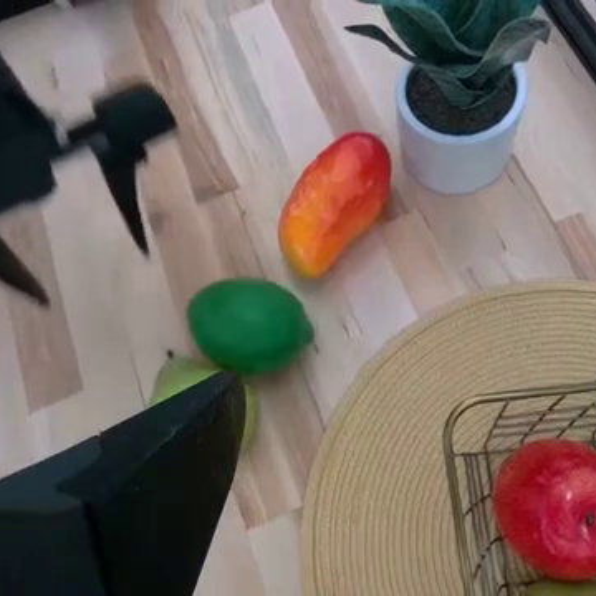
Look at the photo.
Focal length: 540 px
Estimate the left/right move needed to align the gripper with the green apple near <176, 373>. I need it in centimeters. Best guess: 15.2 cm left.
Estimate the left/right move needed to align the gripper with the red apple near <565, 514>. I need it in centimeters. Best guess: 9.4 cm right.
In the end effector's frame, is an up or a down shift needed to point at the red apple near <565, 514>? The gripper should go down.
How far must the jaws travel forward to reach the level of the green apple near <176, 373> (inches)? Something like 9.5 in.
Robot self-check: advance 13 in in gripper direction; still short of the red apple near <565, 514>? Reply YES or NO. NO
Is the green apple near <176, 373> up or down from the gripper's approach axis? The gripper should go down.
